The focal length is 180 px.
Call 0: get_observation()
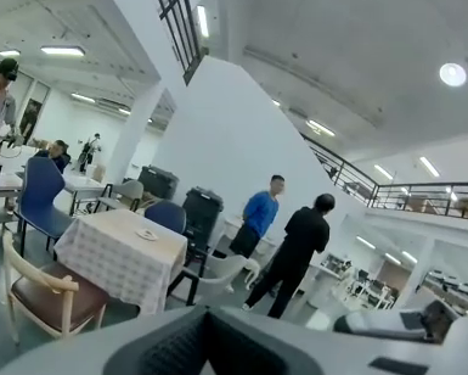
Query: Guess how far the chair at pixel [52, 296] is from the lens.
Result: 46 cm
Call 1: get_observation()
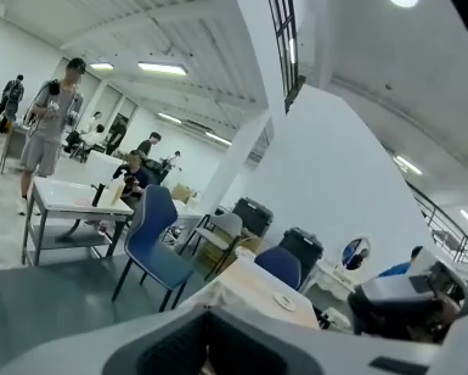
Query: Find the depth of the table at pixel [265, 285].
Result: 100 cm
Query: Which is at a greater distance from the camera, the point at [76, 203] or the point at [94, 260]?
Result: The point at [94, 260]
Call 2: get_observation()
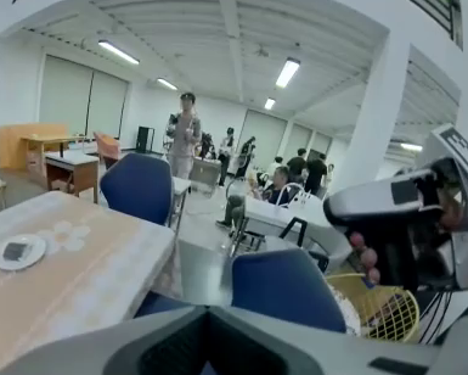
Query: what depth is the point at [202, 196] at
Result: 389 cm
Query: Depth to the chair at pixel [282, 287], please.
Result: 38 cm
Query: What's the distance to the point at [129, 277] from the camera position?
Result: 37 cm
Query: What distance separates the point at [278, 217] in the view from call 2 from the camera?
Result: 157 cm
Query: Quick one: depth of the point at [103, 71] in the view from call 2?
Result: 407 cm
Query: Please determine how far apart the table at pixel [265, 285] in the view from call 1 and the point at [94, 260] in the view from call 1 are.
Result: 132 cm
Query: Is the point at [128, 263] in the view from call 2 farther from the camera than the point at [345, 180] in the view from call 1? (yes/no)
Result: No
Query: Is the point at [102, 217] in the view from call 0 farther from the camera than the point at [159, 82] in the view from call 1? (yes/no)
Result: No
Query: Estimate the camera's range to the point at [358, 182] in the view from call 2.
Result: 137 cm
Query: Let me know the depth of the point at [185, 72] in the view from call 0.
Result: 346 cm
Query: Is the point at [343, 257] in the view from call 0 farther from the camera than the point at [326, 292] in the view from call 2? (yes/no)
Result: Yes
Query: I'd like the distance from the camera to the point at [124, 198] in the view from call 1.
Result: 226 cm
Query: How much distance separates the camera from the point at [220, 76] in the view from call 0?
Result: 353 cm
